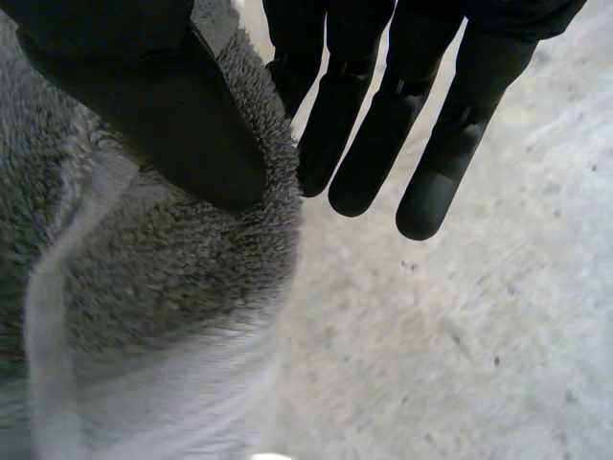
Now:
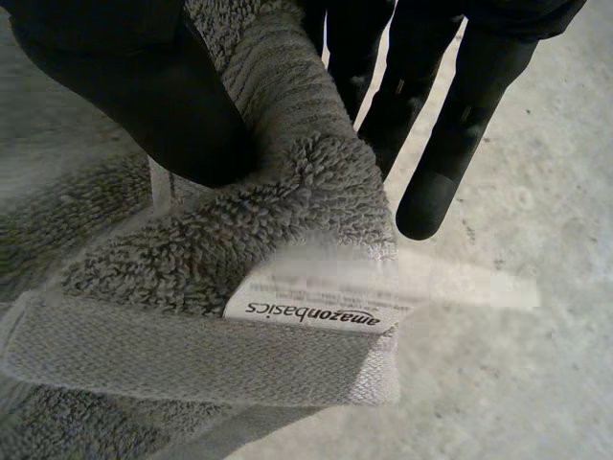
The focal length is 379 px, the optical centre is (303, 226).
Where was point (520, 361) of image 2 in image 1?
out of view
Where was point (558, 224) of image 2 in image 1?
out of view
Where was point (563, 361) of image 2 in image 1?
out of view
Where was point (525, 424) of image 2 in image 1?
out of view
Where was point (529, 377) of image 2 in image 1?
out of view
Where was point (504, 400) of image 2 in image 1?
out of view
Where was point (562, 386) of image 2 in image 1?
out of view
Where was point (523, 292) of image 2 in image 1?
out of view
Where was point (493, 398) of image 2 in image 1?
out of view
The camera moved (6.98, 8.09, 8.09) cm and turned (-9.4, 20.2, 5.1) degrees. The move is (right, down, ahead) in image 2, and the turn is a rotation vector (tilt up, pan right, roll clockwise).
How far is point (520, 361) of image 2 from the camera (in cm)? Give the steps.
In image 1: out of view, so can't triangulate
Depth ≈ 60.7 cm
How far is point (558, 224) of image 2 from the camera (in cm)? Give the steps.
In image 1: out of view, so can't triangulate
Depth ≈ 72.3 cm
